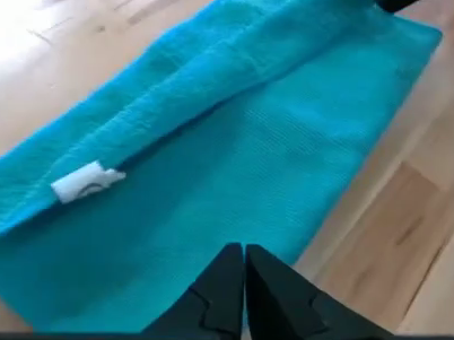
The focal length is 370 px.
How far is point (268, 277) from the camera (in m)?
0.080
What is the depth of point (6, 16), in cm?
21.8
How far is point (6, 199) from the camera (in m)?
0.162
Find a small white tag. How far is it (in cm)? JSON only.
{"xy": [87, 185], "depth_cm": 16.0}
